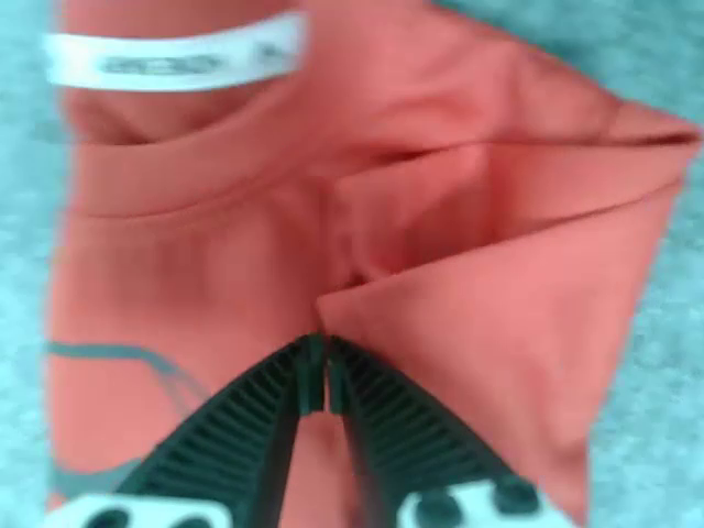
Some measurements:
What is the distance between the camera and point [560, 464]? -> Point [560, 464] sits about 113 mm away.
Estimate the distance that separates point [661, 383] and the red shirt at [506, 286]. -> The distance is about 63 mm.
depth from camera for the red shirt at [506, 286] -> 102 mm from the camera.
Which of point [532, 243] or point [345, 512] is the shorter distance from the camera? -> Point [532, 243] is the nearer one.
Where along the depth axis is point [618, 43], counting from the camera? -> 112 mm from the camera.
